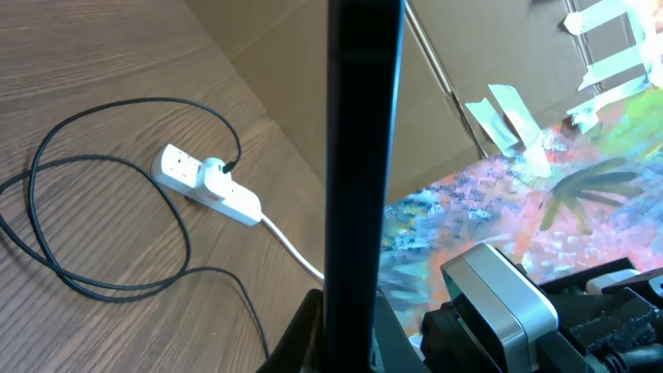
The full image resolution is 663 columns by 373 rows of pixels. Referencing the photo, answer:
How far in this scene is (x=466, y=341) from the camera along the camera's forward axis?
0.572ft

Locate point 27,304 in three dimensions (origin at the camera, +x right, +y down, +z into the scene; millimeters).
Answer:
(-269, 103, 294)

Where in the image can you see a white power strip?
(208, 184)

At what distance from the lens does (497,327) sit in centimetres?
12.6

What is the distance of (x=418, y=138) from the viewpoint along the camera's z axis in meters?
0.942

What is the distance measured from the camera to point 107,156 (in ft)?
1.393

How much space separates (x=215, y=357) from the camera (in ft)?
1.414

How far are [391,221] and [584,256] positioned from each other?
2.183 ft

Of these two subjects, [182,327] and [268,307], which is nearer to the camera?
[182,327]

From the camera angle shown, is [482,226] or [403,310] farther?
[403,310]

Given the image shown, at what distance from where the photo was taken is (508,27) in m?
0.793

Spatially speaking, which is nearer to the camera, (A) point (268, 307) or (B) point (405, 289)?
(A) point (268, 307)

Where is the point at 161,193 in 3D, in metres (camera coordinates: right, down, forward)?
(-0.244, 0.008, 0.476)

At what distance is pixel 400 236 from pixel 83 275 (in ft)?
3.021

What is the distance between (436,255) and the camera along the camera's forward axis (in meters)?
1.149

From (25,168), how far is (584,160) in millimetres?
1204

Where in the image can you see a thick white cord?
[295, 254]

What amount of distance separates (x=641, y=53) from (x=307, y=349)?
1.104 m

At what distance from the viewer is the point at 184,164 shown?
508 millimetres
